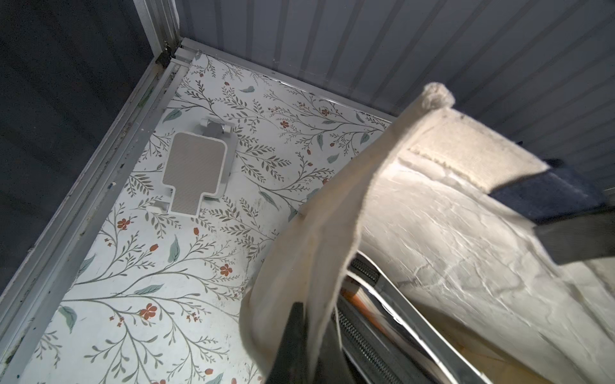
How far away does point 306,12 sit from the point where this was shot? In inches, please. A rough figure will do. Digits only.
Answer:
14
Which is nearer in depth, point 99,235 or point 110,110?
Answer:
point 99,235
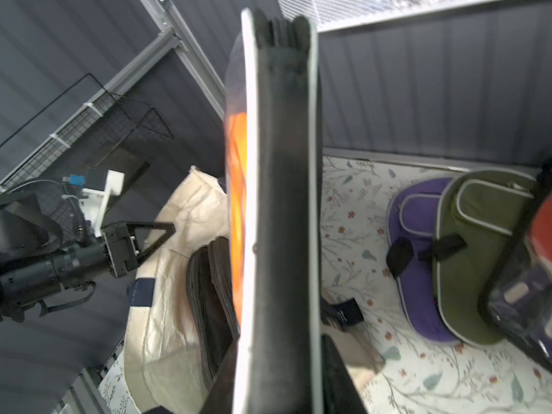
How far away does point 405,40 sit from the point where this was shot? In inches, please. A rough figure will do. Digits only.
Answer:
18
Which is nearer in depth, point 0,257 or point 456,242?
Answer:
point 0,257
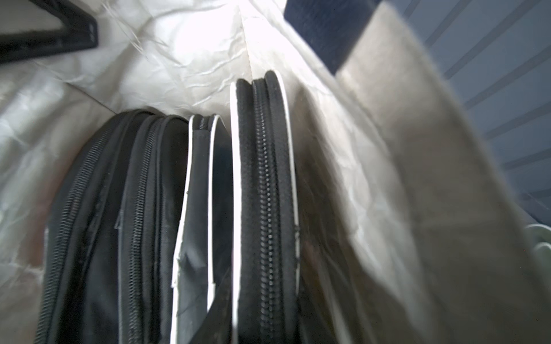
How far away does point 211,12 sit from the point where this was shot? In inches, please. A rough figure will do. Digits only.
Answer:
5
